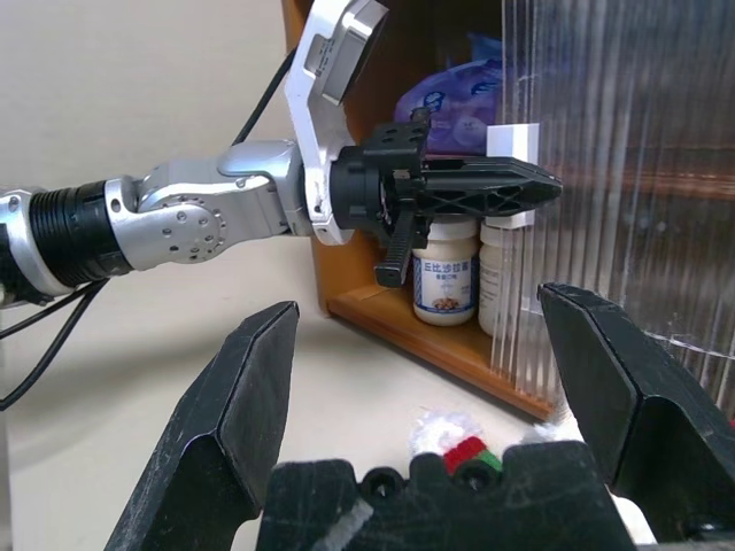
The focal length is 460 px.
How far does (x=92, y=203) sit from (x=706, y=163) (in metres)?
0.299

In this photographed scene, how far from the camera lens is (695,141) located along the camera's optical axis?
195 millimetres

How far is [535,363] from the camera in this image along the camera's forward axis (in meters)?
0.274

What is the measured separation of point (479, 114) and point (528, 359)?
174 millimetres

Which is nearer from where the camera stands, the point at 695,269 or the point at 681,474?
the point at 681,474

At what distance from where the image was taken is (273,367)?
0.296ft

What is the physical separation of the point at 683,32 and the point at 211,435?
23.8 centimetres

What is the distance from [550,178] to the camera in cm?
23.1

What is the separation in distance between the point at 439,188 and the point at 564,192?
0.223ft

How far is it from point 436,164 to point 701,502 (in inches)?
8.04

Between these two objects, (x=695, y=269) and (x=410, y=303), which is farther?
(x=410, y=303)

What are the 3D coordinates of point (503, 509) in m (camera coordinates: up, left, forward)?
(-0.029, -0.017, 0.055)

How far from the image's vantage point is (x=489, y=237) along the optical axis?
1.048 ft

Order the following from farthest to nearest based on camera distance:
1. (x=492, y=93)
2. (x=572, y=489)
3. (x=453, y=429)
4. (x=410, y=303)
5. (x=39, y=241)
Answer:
(x=410, y=303) > (x=492, y=93) > (x=39, y=241) > (x=453, y=429) > (x=572, y=489)

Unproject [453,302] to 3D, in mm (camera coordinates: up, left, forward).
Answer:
(-23, -72, 368)

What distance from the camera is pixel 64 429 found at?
0.904ft

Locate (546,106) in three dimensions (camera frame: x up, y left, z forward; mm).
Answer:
(89, -96, 238)

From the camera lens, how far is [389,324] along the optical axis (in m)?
0.377

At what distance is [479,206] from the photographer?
0.237 meters

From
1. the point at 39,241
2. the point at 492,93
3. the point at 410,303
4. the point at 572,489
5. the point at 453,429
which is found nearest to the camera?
the point at 572,489

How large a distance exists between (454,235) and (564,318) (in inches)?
10.28

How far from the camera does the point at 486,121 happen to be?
0.318 meters

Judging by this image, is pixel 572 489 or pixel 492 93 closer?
pixel 572 489
